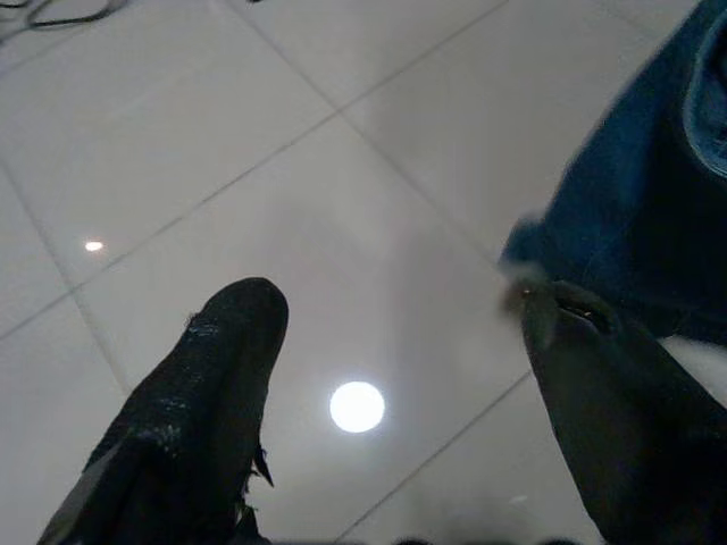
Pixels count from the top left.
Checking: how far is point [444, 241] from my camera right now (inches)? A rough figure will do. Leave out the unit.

28

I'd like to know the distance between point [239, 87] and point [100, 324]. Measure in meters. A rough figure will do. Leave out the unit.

0.49

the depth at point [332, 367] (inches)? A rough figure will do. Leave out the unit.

26

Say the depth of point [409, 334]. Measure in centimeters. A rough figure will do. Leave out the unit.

67

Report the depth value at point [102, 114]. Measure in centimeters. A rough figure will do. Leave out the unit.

87

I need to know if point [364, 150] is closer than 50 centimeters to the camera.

no

